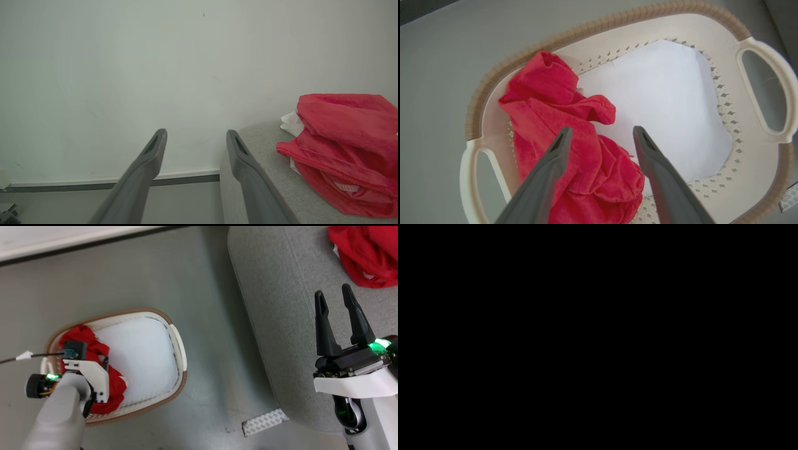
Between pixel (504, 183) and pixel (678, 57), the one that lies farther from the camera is pixel (678, 57).
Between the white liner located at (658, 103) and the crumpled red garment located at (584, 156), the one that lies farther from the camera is the white liner.
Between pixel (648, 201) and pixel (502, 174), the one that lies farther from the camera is pixel (648, 201).
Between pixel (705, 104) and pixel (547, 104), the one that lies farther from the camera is pixel (705, 104).
